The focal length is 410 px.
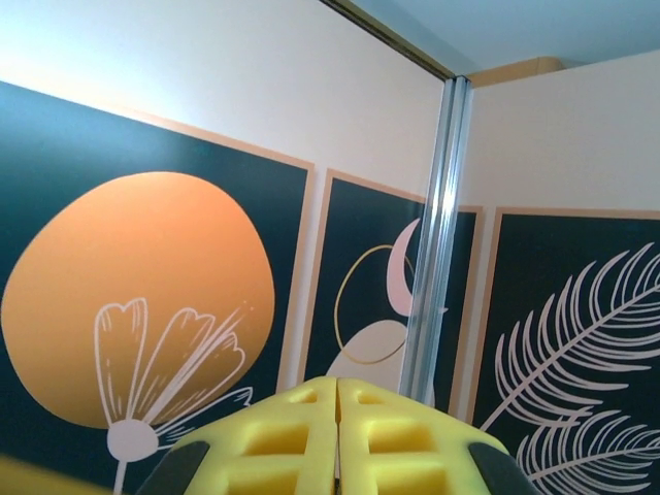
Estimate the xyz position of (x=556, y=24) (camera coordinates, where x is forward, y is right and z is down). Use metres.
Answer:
(1.970, 1.115, -1.101)

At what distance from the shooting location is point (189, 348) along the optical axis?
1.428 ft

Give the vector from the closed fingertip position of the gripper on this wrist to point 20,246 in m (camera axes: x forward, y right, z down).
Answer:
(0.236, -0.253, -0.037)

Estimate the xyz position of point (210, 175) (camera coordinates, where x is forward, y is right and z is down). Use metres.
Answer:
(0.430, -0.124, -0.078)

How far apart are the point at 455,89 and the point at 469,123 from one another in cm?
6.1

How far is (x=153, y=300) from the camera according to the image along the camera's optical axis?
0.405 m

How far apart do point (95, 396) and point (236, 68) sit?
35.8cm

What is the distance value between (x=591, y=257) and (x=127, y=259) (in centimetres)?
55.0

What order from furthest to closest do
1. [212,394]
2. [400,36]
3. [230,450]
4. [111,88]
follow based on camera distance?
[400,36] → [212,394] → [111,88] → [230,450]

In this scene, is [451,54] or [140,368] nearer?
[140,368]

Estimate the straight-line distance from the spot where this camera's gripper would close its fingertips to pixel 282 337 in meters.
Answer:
0.433

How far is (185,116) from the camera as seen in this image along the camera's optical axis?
40.5cm

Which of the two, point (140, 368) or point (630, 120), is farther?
point (630, 120)

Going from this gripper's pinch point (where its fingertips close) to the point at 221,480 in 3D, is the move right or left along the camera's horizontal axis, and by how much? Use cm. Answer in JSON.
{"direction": "left", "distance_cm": 1.6}

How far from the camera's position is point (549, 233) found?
0.565 meters

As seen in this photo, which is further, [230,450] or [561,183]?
[561,183]

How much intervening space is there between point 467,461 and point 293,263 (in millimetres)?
460

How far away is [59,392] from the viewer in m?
0.359

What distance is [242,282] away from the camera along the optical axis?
0.469 meters

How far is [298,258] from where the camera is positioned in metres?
0.519

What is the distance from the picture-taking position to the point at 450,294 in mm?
672

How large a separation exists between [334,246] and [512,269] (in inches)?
10.57

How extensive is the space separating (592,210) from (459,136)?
23.5 centimetres

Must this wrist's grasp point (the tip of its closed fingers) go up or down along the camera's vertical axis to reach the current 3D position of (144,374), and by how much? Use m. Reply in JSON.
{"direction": "down", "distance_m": 0.091}

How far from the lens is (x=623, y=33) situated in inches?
75.91

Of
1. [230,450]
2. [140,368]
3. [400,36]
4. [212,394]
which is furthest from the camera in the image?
[400,36]

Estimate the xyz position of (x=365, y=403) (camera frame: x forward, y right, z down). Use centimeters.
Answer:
(7.9, 0.7, 3.0)
